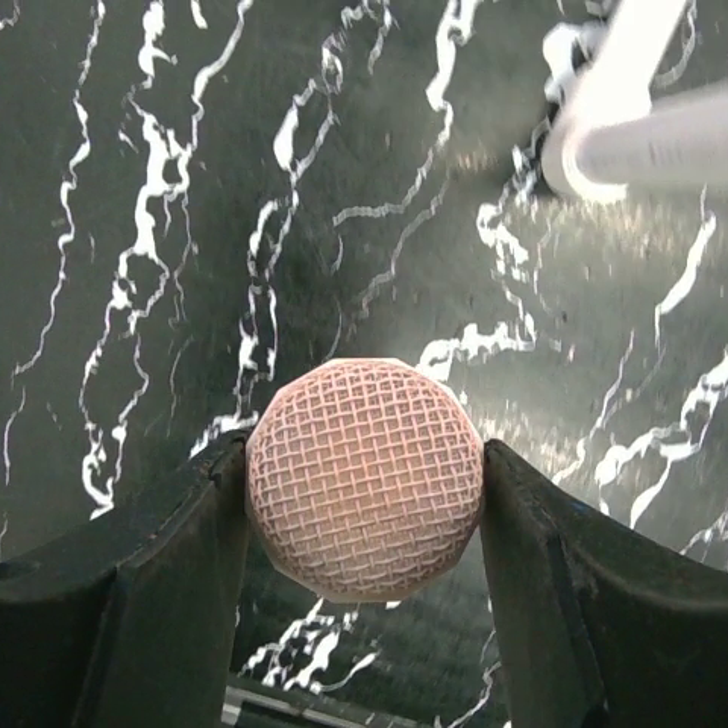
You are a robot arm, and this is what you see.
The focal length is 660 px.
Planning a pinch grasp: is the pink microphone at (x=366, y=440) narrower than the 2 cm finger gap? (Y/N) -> N.
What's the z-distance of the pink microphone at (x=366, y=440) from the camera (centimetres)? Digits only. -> 12.1
